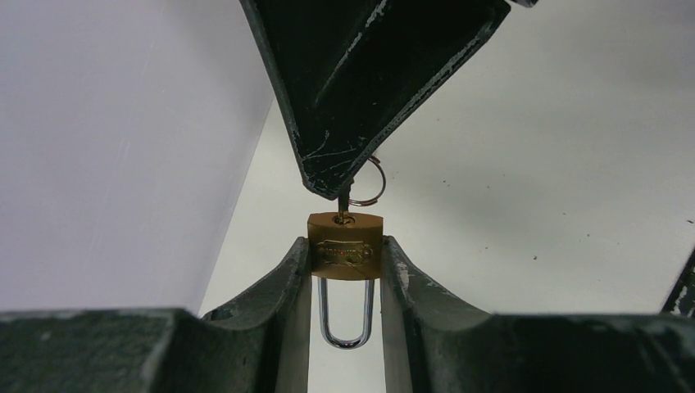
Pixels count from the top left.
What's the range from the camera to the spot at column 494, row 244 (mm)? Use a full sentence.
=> Relative to the camera, the spot at column 494, row 244 sits at a depth of 375 mm.
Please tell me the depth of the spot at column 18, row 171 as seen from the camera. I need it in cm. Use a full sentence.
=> The estimated depth of the spot at column 18, row 171 from the camera is 56.3 cm.
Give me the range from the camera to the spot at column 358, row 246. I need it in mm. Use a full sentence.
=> Along the camera's viewing axis, the spot at column 358, row 246 is 139 mm out.
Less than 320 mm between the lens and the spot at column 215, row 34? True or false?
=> false
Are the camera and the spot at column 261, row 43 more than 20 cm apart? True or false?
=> false
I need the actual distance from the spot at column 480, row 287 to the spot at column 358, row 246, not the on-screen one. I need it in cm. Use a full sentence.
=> A string stretched from the spot at column 480, row 287 to the spot at column 358, row 246 would measure 28.4 cm.
